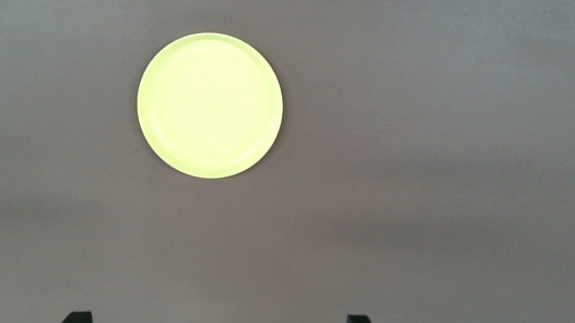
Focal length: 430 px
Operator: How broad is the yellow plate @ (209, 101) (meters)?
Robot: 0.185 meters
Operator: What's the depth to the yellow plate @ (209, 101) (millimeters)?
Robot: 557 millimeters
